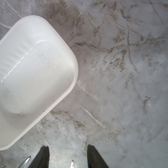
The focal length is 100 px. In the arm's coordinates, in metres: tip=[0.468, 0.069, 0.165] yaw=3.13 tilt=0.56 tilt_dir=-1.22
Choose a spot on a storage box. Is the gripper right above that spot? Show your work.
Storage box: at (21, 89)
Going straight down, the gripper lands at: (83, 119)
Error right in the image: about -0.157 m
Error up in the image: about 0.065 m
Image right, in the arm's axes = (cos(yaw), sin(yaw)) = (cos(3.13), sin(3.13)) = (-1.000, 0.012)
Image up, in the arm's axes = (-sin(yaw), cos(yaw)) = (-0.012, -1.000)
Move = error right * image right + error up * image up = -0.157 * (-1.000, 0.012) + 0.065 * (-0.012, -1.000) = (0.156, -0.067) m
New position = tip + move = (0.468, 0.069) + (0.156, -0.067) = (0.624, 0.002) m
Length of the move = sqrt(0.156^2 + (-0.067)^2) = 0.170 m
Lined up (within 0.02 m)? 0.170 >= 0.02, so no
